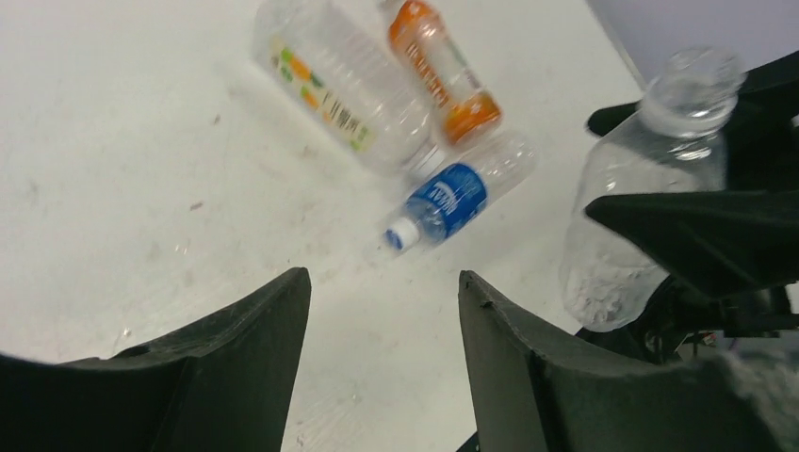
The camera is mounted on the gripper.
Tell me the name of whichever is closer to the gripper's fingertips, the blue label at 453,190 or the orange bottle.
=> The blue label
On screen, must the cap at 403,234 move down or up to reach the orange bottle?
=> Up
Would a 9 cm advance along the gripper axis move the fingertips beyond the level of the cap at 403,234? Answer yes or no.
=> No
